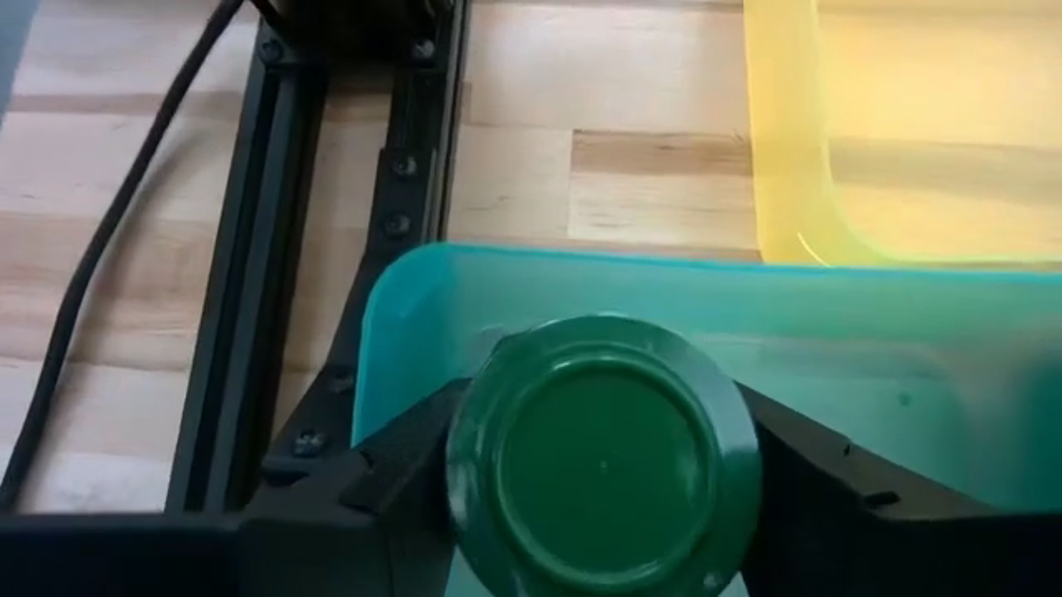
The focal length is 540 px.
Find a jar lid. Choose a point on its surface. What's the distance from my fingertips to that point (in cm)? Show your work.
Where the fingertips would meet: at (585, 397), depth: about 11.0 cm
Jar lid: at (601, 460), depth: about 7.5 cm
Forward = object depth - fingertip depth = 7.5 - 11.0 = -3.5 cm
Right of the fingertips: about -0.1 cm
Down from the fingertips: about 0.3 cm
Total distance = sqrt(forward^2 + right^2 + down^2) = sqrt((-3.5)^2 + (-0.1)^2 + 0.3^2) = 3.5 cm
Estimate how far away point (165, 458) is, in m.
0.19
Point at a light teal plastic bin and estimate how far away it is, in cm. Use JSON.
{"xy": [863, 359], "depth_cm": 17.7}
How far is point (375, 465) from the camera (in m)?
0.07
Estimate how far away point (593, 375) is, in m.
0.08
